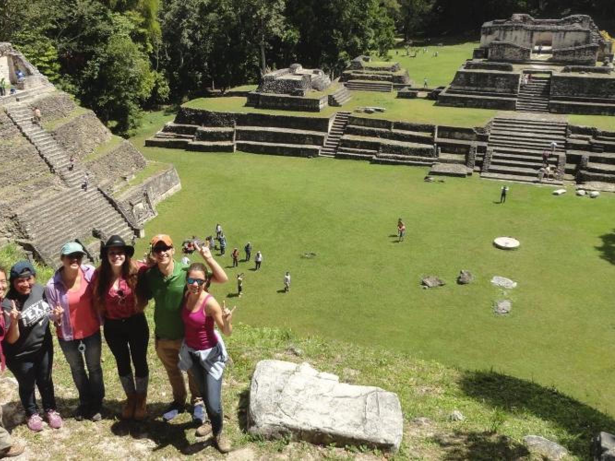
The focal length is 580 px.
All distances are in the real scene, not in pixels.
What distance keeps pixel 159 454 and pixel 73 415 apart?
111 cm

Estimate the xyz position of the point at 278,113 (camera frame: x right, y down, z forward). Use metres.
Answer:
(-1.40, -5.65, 27.88)

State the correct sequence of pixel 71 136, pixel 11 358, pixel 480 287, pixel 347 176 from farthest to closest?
pixel 347 176
pixel 71 136
pixel 480 287
pixel 11 358

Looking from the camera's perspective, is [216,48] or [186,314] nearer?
[186,314]

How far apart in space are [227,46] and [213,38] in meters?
1.02

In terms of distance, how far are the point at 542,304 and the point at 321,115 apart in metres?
16.3

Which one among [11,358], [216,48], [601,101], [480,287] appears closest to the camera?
[11,358]

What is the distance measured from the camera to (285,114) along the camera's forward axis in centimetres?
2767

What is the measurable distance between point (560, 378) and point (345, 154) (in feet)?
53.5

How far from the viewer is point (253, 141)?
26822 mm

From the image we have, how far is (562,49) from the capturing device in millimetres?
33322

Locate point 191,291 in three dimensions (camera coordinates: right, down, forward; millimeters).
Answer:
(-996, 519, 4881)

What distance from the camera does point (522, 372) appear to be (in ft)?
36.0

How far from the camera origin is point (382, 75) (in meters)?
34.4

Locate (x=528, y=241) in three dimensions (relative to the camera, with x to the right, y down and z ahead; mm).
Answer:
(6284, 322, 17010)

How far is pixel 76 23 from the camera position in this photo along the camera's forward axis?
91.0 feet

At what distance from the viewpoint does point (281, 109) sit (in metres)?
28.6

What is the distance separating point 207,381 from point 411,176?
1910 centimetres

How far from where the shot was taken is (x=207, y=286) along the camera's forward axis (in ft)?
16.6

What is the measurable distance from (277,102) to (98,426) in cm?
2467

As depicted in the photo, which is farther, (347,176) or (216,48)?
(216,48)

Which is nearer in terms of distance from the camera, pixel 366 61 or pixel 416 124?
pixel 416 124

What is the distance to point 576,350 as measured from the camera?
11854 mm
